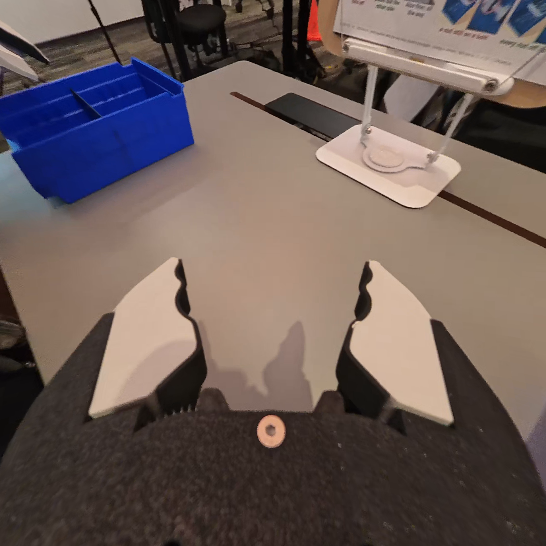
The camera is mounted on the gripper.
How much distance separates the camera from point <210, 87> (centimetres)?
about 63.1 cm
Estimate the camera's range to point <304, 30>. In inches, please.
about 76.1 in
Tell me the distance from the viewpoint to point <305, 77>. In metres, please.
about 2.160 m
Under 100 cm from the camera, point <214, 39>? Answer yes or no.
no
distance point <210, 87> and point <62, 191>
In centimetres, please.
about 48.4 cm
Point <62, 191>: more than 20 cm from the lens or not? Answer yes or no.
yes
